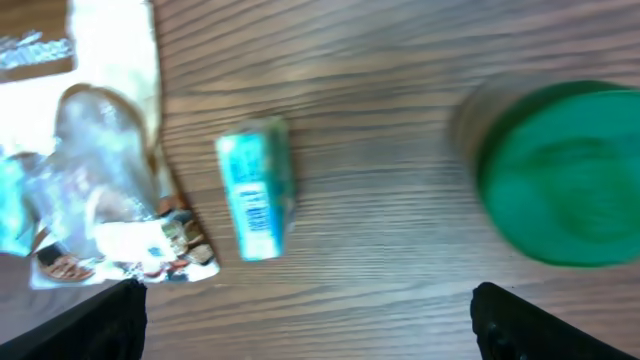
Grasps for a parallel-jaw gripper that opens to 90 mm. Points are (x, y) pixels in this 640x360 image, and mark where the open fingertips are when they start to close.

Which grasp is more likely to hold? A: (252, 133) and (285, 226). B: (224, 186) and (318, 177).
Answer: B

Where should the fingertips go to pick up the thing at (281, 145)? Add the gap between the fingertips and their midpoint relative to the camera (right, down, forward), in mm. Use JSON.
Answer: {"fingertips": [[235, 115], [299, 240]], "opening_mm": 88, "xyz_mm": [-30, 2, 201]}

